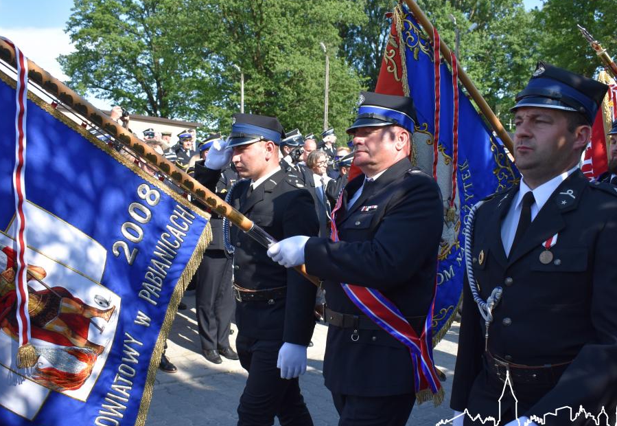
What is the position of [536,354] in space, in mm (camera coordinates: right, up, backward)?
(800, -498, -2314)

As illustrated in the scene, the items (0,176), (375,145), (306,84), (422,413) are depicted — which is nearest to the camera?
(0,176)

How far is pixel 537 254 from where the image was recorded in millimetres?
2353

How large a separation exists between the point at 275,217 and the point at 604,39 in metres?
24.0

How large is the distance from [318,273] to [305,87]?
112ft

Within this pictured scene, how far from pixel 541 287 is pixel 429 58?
2.56 metres

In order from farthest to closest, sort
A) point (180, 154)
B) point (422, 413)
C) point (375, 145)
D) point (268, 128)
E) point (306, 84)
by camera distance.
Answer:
point (306, 84)
point (180, 154)
point (422, 413)
point (268, 128)
point (375, 145)

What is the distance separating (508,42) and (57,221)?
140ft

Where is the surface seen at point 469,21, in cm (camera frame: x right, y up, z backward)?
(1109, 1316, -4506)

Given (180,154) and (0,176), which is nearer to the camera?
(0,176)

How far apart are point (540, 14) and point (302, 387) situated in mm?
25338

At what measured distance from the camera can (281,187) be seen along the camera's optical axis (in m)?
3.99

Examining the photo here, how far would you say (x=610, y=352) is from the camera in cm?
206

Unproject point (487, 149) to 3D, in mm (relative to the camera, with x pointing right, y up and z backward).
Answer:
(1301, 462, -4772)

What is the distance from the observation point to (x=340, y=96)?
3892 centimetres

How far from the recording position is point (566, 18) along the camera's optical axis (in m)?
26.1

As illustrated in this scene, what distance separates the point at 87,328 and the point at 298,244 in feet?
3.46

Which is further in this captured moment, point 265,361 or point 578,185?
point 265,361

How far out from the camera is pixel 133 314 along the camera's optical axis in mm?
2649

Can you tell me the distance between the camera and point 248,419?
365 centimetres

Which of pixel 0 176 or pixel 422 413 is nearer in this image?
pixel 0 176

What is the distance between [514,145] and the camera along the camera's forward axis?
8.33 ft

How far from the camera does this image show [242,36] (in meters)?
36.7
